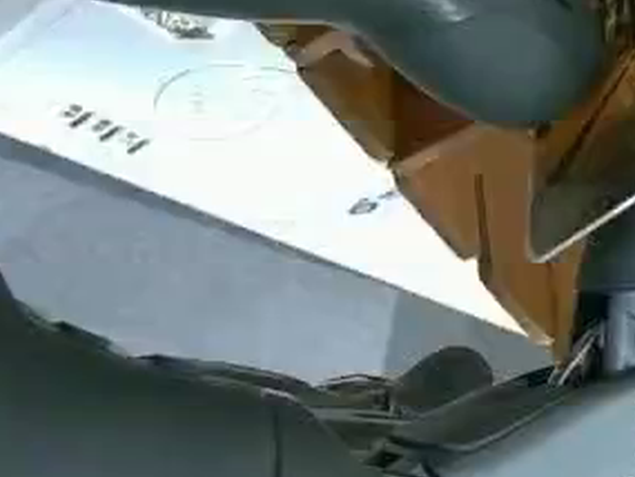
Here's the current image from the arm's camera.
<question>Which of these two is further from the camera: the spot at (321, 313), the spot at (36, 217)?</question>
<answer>The spot at (321, 313).</answer>
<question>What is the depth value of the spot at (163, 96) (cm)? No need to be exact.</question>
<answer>25 cm.</answer>
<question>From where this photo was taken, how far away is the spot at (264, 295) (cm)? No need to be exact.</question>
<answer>203 cm.</answer>
